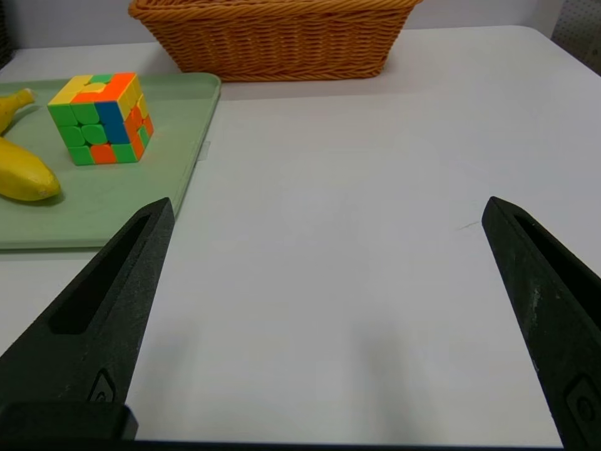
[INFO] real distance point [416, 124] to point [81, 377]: 35.6 cm
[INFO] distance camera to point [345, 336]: 20.8 cm
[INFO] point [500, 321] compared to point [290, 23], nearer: Point [500, 321]
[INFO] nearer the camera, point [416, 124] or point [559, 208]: Point [559, 208]
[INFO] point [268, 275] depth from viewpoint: 24.1 cm
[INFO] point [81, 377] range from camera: 6.5 cm
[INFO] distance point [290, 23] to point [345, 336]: 31.5 cm
